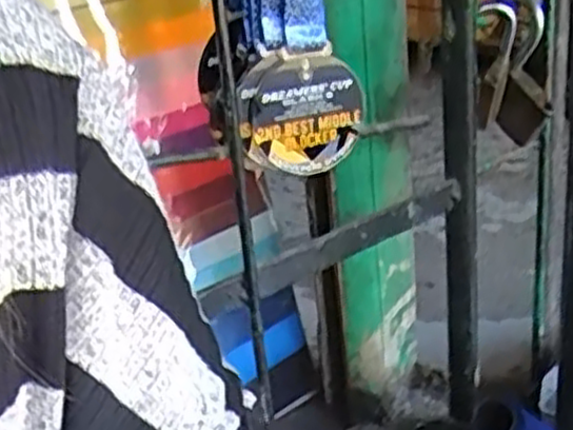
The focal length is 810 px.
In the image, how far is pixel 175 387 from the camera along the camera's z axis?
25.3 centimetres

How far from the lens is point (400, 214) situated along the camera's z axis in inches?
24.22

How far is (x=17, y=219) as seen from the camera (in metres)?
0.20

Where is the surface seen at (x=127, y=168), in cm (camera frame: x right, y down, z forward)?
(-4.8, -1.4, 24.3)

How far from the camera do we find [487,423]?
655 mm

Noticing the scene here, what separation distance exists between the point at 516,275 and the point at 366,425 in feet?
1.32

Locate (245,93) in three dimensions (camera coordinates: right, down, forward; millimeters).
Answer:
(-25, -76, 504)

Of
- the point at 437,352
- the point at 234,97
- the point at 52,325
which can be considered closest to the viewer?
the point at 52,325

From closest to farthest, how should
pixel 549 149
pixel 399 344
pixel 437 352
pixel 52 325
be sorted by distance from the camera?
pixel 52 325
pixel 549 149
pixel 399 344
pixel 437 352

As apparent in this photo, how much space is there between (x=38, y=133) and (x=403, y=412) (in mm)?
665

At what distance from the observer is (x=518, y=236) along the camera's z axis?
121.1 cm

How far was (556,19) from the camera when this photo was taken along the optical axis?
71.2 centimetres

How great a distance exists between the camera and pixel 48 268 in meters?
0.21

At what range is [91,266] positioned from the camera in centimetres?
22.2

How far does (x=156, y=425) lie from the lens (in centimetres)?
24.8

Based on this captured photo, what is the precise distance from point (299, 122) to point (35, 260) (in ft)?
1.06

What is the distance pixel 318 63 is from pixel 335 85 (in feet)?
0.06

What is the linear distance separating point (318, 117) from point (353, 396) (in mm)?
370

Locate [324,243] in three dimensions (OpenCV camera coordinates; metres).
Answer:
(0.028, 0.021, 0.576)

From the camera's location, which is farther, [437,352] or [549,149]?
[437,352]

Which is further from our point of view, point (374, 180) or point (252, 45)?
point (374, 180)

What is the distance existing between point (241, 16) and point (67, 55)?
0.28 metres

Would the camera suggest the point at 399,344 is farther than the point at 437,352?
No
